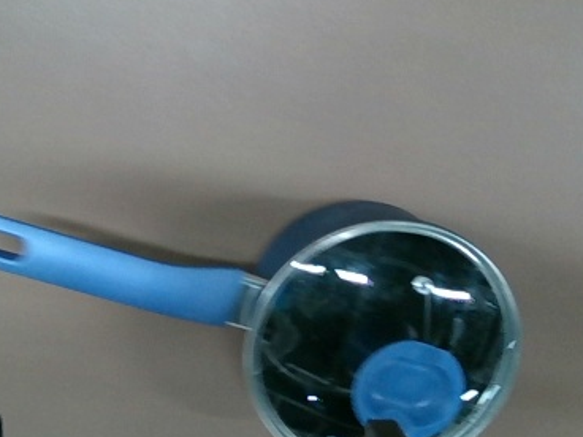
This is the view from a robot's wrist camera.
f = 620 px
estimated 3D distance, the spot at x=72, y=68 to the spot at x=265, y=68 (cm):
13
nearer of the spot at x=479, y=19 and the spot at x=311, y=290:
spot at x=311, y=290
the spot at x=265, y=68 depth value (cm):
42
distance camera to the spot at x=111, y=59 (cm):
40
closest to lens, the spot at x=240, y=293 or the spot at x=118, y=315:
spot at x=240, y=293
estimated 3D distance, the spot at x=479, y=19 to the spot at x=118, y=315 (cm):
33
